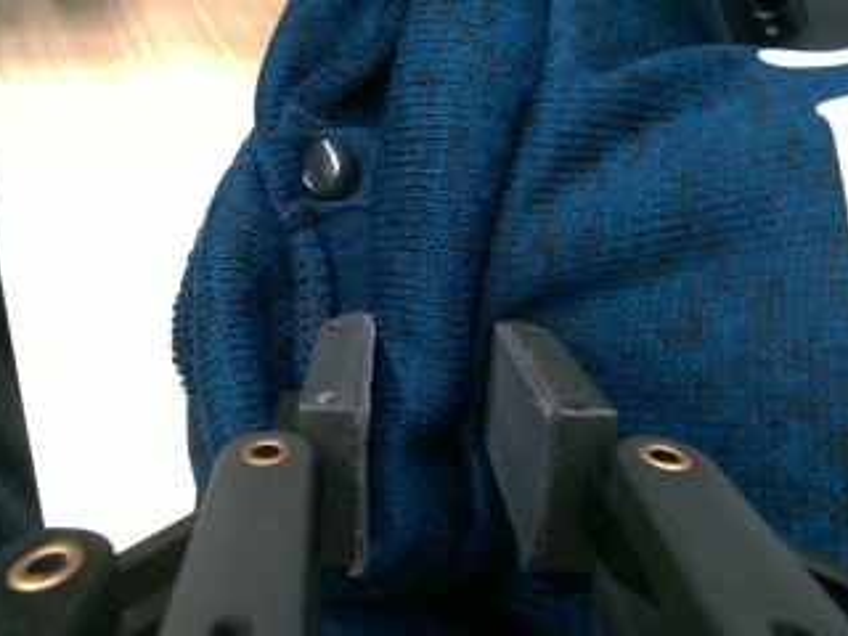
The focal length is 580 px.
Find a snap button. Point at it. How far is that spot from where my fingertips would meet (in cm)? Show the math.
Where the fingertips would meet: at (418, 351), depth ≈ 11.2 cm
Snap button: at (329, 168), depth ≈ 11.0 cm
Ahead = object depth - fingertip depth = 11.0 - 11.2 = -0.2 cm
Right of the fingertips ≈ -1.7 cm
Down from the fingertips ≈ -3.5 cm
Total distance = sqrt(ahead^2 + right^2 + down^2) = sqrt((-0.2)^2 + (-1.7)^2 + (-3.5)^2) = 3.9 cm
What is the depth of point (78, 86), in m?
0.19
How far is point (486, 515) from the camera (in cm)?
9.2
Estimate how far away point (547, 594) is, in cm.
8.7
